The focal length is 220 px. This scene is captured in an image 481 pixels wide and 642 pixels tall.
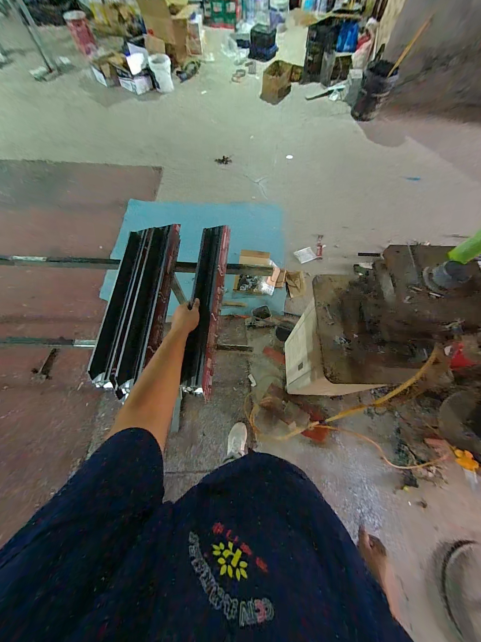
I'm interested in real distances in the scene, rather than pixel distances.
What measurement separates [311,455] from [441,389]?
33.00 inches

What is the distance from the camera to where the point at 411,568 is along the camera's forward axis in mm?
1200

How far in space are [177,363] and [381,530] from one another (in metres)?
1.658

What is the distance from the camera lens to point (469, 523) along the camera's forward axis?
1.242 metres

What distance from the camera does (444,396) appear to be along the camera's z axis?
4.004ft

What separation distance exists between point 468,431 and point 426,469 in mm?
423

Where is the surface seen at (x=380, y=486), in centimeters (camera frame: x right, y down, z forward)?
(85.4, 100.8, 133.2)

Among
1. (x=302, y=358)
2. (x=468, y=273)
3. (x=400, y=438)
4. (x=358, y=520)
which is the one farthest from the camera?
(x=400, y=438)

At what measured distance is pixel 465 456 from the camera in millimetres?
1059

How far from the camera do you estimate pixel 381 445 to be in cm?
141.7

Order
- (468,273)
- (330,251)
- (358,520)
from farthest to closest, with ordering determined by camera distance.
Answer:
(330,251) > (358,520) > (468,273)

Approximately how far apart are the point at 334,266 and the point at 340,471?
161.1cm

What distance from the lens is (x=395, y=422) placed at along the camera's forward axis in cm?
144.3

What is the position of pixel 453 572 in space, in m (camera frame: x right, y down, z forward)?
(1.173, 1.385, 1.203)

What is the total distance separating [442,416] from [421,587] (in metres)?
0.920

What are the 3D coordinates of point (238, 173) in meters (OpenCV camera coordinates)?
(-0.019, -1.674, 2.482)

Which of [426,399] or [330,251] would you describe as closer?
[426,399]

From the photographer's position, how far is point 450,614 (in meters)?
1.150

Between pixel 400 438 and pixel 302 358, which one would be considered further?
pixel 400 438

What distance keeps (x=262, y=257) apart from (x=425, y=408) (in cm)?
151.6

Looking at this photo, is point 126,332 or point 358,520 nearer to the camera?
point 126,332

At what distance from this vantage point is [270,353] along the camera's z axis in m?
1.632

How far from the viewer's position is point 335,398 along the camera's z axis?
1487 mm
